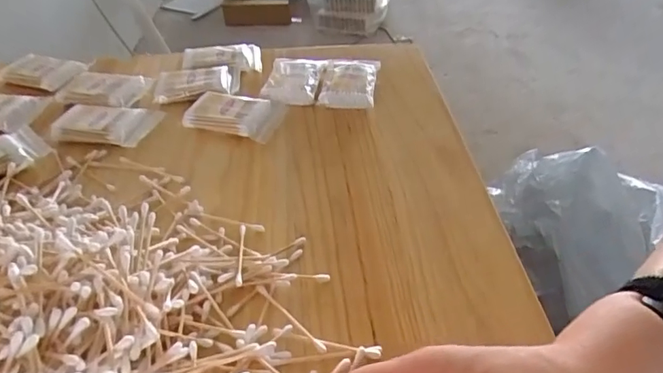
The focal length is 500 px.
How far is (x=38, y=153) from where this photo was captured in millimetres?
472

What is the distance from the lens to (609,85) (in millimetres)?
1428

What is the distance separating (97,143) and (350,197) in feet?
0.82

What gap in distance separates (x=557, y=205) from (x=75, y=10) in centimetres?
106.9

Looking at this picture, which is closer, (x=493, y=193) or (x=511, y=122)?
(x=493, y=193)

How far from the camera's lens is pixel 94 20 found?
3.759 ft

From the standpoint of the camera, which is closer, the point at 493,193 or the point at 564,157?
the point at 564,157

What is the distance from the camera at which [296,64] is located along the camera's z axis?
582mm

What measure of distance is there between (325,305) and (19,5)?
1139 millimetres

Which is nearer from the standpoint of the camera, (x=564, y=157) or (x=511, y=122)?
(x=564, y=157)

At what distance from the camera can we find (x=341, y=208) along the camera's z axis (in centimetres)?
42.0

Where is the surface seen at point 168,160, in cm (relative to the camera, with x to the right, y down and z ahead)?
(-14.9, -2.4, 47.1)

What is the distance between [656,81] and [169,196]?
5.089ft

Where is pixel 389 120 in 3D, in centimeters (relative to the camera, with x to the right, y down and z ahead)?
(6.1, -6.8, 51.0)

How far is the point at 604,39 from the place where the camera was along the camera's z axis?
159.8 centimetres

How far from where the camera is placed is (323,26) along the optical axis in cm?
155.9

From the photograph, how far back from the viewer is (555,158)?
84.4 centimetres

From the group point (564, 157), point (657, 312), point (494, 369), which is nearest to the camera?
point (494, 369)

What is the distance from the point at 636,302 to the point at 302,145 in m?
0.32

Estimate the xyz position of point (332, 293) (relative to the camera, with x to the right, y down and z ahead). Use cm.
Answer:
(0.1, 7.5, 35.5)

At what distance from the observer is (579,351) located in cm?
22.9

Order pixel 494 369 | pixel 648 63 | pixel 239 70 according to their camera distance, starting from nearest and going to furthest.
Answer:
pixel 494 369 < pixel 239 70 < pixel 648 63

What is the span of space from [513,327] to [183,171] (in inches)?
12.04
